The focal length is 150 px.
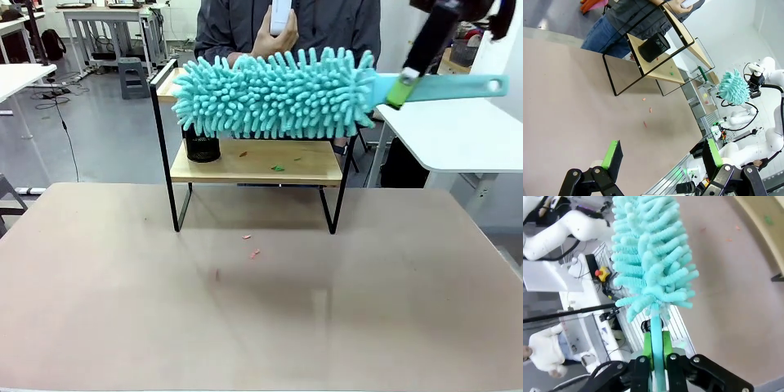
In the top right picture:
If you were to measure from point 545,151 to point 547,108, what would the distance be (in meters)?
0.12

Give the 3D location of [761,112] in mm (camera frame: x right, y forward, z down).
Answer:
(2853, 3323, 186)

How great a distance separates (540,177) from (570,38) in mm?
1963

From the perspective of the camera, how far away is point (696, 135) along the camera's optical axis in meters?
1.11

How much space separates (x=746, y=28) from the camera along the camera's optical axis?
331.2 centimetres

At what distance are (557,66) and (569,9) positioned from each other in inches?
90.13

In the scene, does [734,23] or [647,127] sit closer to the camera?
[647,127]

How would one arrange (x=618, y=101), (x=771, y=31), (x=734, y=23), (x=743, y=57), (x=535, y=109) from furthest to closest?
(x=743, y=57)
(x=734, y=23)
(x=771, y=31)
(x=618, y=101)
(x=535, y=109)

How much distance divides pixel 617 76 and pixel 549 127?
0.41 metres

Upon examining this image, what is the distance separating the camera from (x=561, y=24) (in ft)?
5.08

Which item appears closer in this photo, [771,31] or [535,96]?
[535,96]

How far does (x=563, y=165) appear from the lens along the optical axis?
1.012 feet

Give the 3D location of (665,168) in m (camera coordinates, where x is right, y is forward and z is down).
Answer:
(0.041, 0.630, 0.288)

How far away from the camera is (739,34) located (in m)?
3.46

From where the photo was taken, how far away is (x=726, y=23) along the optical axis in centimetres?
295.9

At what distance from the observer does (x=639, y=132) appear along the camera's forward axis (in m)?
0.61

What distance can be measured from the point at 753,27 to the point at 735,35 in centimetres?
66.9

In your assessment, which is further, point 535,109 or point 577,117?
point 577,117

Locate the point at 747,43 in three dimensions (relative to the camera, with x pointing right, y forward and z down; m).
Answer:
(2.575, 3.359, -1.759)

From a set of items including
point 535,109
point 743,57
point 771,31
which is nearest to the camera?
point 535,109

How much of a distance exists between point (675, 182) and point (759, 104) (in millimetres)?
3648

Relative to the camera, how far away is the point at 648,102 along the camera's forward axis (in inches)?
30.42

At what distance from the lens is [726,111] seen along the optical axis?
3711mm
